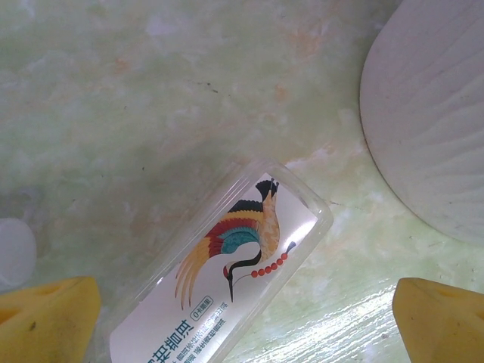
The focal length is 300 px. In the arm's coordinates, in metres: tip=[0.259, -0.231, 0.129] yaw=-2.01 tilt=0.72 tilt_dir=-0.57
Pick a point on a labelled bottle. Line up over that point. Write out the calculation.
Labelled bottle: at (227, 260)
Spot straight below the gripper: (234, 262)
Error right in the image ≈ -0.004 m
Error up in the image ≈ 0.001 m
Image right, in the arm's axes = (cos(yaw), sin(yaw)) = (cos(-2.01), sin(-2.01)) = (-0.425, -0.905)
Image up, in the arm's axes = (-sin(yaw), cos(yaw)) = (0.905, -0.425)
Move = error right × image right + error up × image up = -0.004 × (-0.425, -0.905) + 0.001 × (0.905, -0.425) = (0.003, 0.003) m
Target = tip + move = (0.259, -0.231) + (0.003, 0.003) = (0.262, -0.228) m
Length of the move = √(0.003² + 0.003²) = 0.004 m
Lined up already (within 0.02 m)? 0.004 < 0.02, so yes
